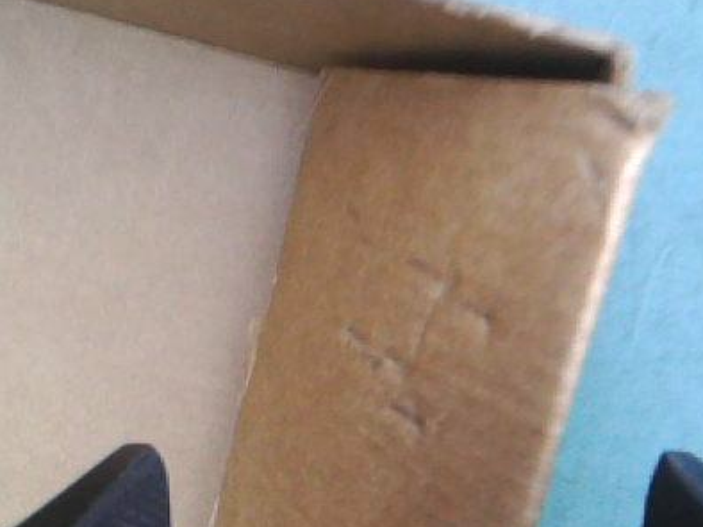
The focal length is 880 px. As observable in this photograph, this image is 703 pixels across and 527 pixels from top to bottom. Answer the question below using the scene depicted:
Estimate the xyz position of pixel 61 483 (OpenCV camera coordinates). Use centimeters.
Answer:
(-7.9, 6.0, 24.4)

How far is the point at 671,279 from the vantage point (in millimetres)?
228

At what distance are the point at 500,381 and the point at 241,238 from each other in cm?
11.6

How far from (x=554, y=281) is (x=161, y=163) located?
0.136 metres

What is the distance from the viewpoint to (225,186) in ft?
0.770

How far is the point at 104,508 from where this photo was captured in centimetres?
10.0

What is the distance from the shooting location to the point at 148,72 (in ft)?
0.769

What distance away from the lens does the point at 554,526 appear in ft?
0.771

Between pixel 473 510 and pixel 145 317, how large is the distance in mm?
130

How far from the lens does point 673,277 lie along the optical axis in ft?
0.746

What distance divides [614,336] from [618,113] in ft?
0.385

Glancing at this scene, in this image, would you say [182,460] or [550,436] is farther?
[182,460]

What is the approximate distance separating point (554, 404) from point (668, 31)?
136 millimetres

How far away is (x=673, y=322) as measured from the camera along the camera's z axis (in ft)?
0.749

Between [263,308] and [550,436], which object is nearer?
[550,436]

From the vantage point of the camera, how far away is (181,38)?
0.762 feet

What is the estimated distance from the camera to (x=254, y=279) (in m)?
0.236

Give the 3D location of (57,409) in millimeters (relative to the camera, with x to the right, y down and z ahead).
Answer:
(-79, 40, 243)

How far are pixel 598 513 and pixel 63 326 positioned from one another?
15.2 centimetres

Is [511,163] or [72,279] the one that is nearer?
[511,163]

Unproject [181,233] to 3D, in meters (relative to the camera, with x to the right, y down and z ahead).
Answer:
(-0.045, -0.008, 0.237)
